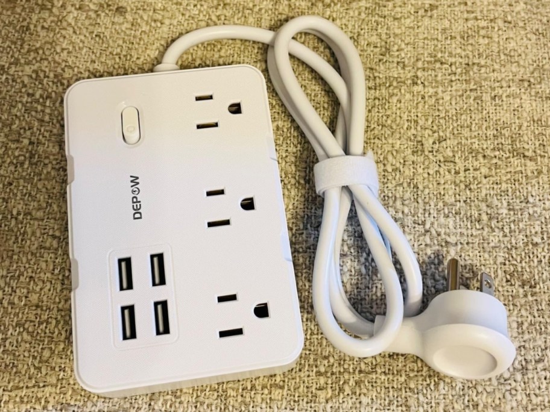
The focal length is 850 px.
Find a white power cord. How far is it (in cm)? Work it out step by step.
Position in the image: (341, 190)
Edge pixels: (269, 31), (450, 374)
Apparent size = √((450 − 269)² + (374 − 31)²) = 388 px
Physical size ≈ 16.4 cm
Depth = focal length × physical size ÷ apparent size = 850 × 16.4 ÷ 388 = 35.9 cm
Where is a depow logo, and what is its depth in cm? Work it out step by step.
Position in the image: (135, 197)
Edge pixels: (134, 176), (137, 220)
Apparent size = √((137 − 134)² + (220 − 176)²) = 44 px
Physical size ≈ 1.8 cm
Depth = focal length × physical size ÷ apparent size = 850 × 1.8 ÷ 44 = 34.8 cm
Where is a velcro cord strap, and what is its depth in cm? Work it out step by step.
Position in the image: (346, 173)
Edge pixels: (315, 175), (376, 170)
Apparent size = √((376 − 315)² + (175 − 170)²) = 61 px
Physical size ≈ 2.6 cm
Depth = focal length × physical size ÷ apparent size = 850 × 2.6 ÷ 61 = 36.2 cm
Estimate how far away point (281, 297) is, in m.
0.348
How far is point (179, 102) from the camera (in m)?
0.373
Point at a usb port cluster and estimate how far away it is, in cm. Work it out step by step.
Position in the image: (156, 305)
Edge pixels: (137, 337), (150, 255)
Apparent size = √((150 − 137)² + (337 − 255)²) = 83 px
Physical size ≈ 3.4 cm
Depth = focal length × physical size ÷ apparent size = 850 × 3.4 ÷ 83 = 34.8 cm
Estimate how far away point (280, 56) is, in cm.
37.9
